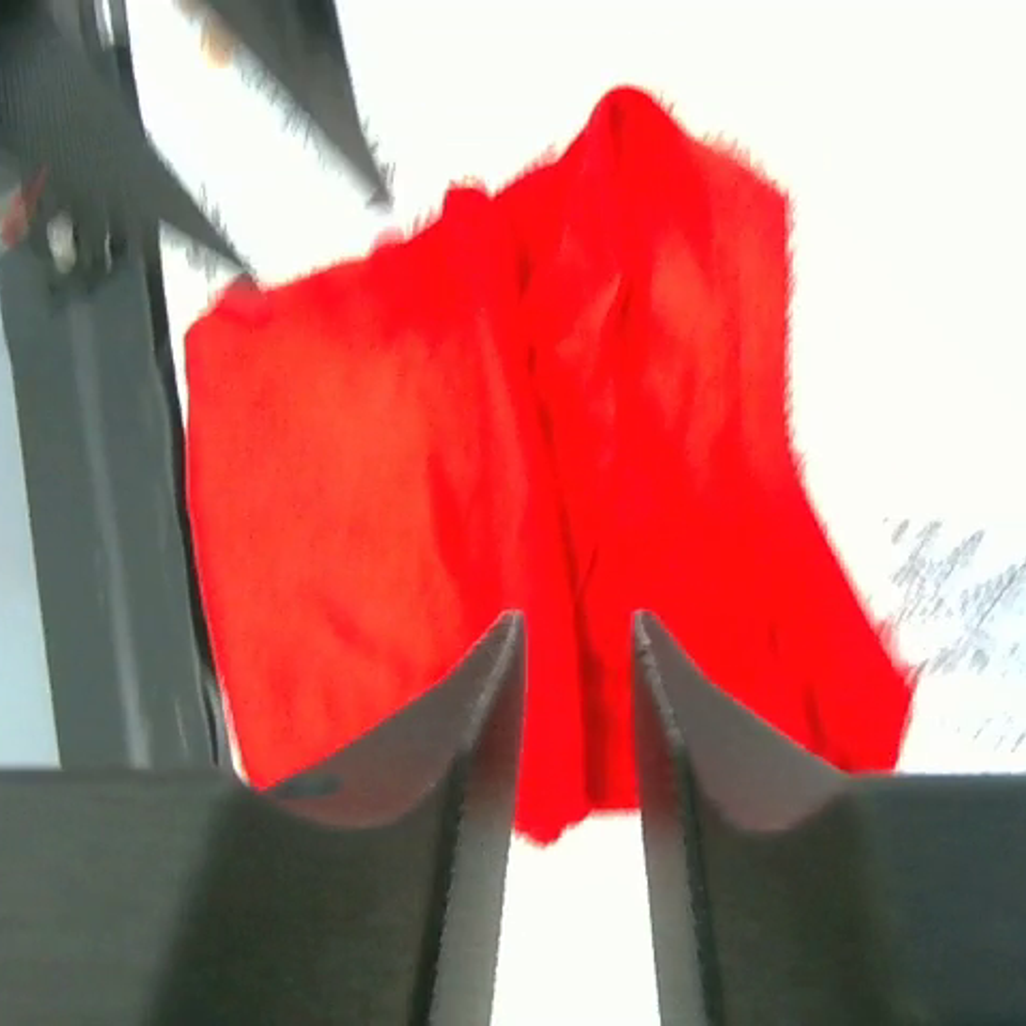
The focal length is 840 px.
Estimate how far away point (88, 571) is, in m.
0.440
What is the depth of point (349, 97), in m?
0.197
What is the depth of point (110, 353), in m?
0.434
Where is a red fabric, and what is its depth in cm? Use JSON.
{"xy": [520, 407], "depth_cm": 27.7}
